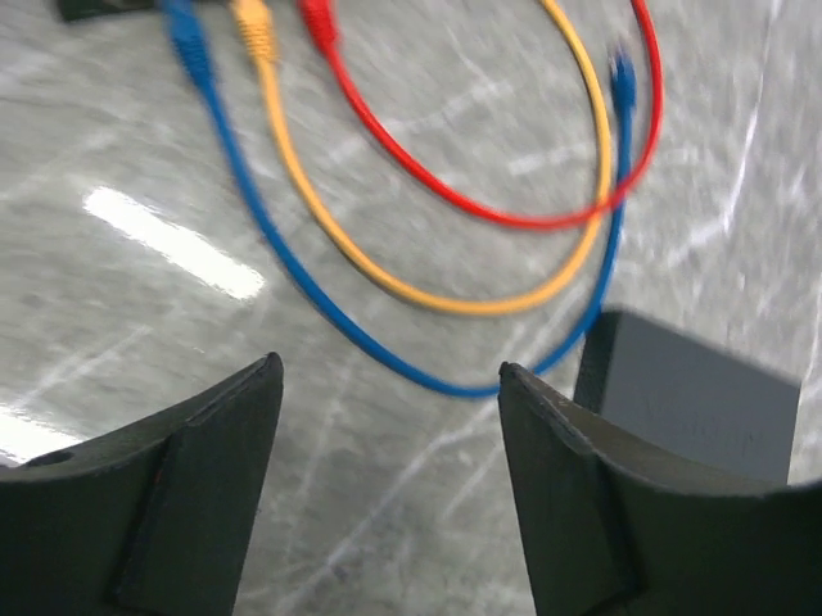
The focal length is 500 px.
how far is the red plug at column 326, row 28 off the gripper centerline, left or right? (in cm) left: 3 centimetres
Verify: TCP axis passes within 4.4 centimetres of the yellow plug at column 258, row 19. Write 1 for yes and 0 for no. 0
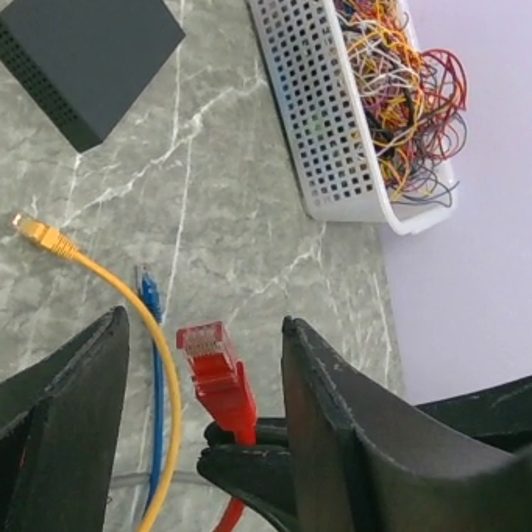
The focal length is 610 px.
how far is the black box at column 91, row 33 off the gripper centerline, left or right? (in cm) left: 9 centimetres
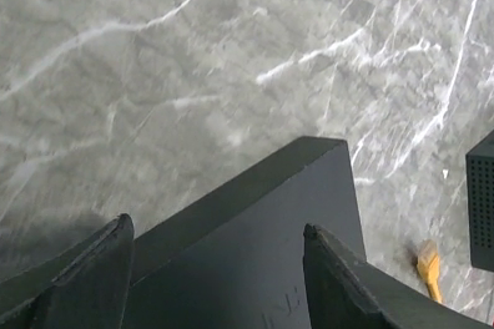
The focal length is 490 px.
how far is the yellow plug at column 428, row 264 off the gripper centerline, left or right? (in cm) right: 13 centimetres
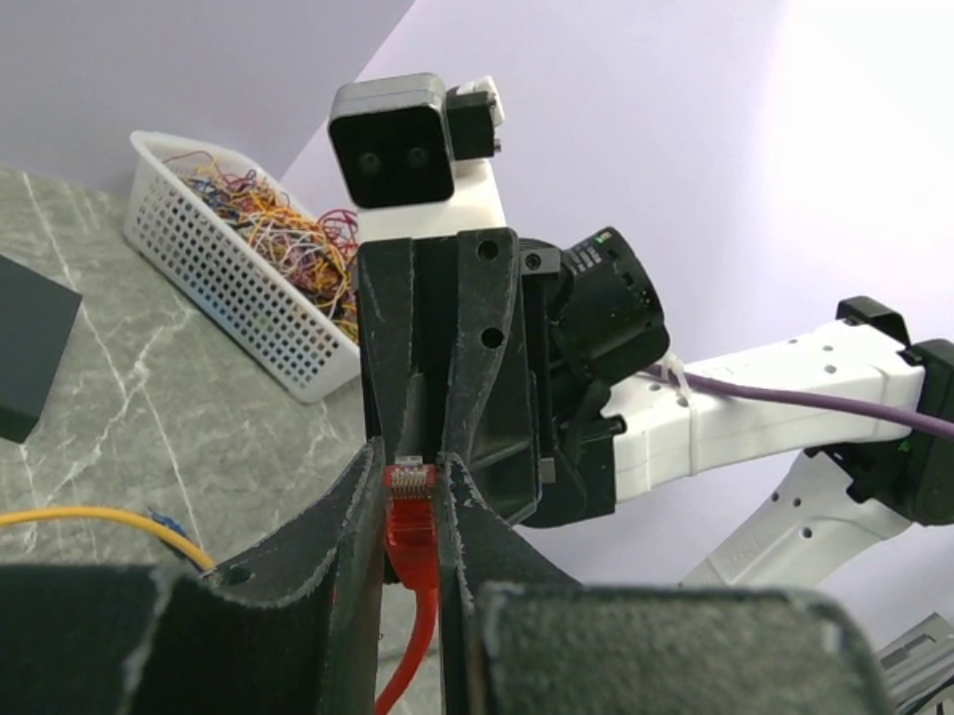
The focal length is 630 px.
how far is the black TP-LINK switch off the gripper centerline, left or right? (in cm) left: 30 centimetres
